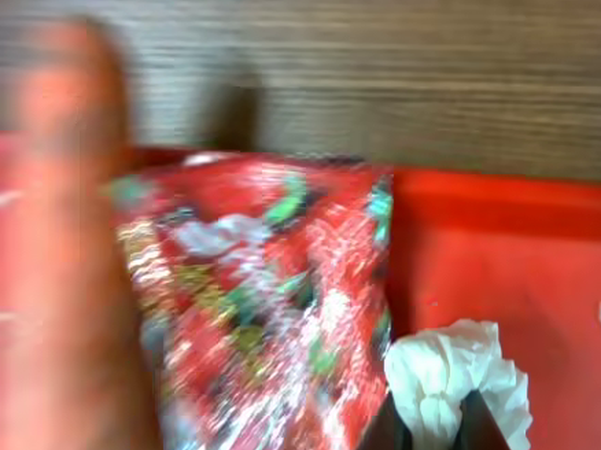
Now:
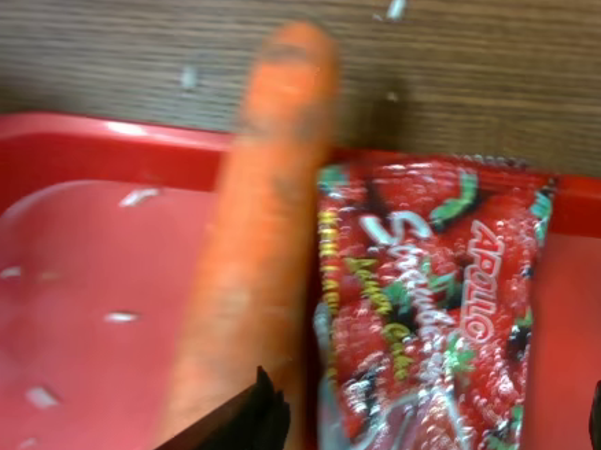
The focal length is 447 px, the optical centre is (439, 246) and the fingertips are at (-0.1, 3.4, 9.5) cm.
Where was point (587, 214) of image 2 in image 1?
[447, 207]
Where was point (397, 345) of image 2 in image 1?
[245, 352]
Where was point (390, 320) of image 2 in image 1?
[235, 327]
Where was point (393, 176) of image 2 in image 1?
[210, 180]
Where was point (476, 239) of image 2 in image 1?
[315, 240]
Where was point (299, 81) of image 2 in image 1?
[69, 89]
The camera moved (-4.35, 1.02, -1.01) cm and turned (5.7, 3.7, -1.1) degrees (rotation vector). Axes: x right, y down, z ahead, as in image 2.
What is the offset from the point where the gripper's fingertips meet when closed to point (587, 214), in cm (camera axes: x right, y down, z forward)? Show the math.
Same point in image 1: (447, 207)
Lens distortion: small
Without the rotation = (447, 207) rotated by (-5.7, -3.7, 1.1) degrees = (418, 251)
Disparity in x = 418 - 587 = -169 px
Pixels from centre = 418 - 439 = -21 px
Depth = (focal length * move right - pixels from centre * move ahead) / disparity = (447 * (-4.35) - (-21) * (-1.01)) / (-169) = (-1944.45 - 21.21) / (-169) = -1965.66 / (-169) = 11.6 cm
Right of the camera = (x - centre x) * depth / focal length = (587 - 439) * 11.6 / 447 = 3.8 cm
Down from the camera = (y - centre y) * depth / focal length = (214 - 246) * 11.6 / 447 = -0.8 cm
Offset = (right, down, depth) - fingertips = (3.8, -0.8, 11.6) - (-0.1, 3.4, 9.5) = (3.9, -4.2, 2.1) cm
Between the fingers? no
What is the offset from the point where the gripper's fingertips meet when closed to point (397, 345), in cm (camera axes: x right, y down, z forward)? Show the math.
Same point in image 1: (245, 352)
Lens distortion: small
Without the rotation = (245, 352) rotated by (-5.7, -3.7, 1.1) degrees = (201, 400)
Disparity in x = 201 - 397 = -196 px
Pixels from centre = 201 - 439 = -238 px
Depth = (focal length * move right - pixels from centre * move ahead) / disparity = (447 * (-4.35) - (-238) * (-1.01)) / (-196) = (-1944.45 - 240.38) / (-196) = -2184.83 / (-196) = 11.1 cm
Right of the camera = (x - centre x) * depth / focal length = (397 - 439) * 11.1 / 447 = -1.0 cm
Down from the camera = (y - centre y) * depth / focal length = (345 - 246) * 11.1 / 447 = 2.5 cm
Offset = (right, down, depth) - fingertips = (-1.0, 2.5, 11.1) - (-0.1, 3.4, 9.5) = (-0.9, -0.9, 1.6) cm
Between the fingers? no
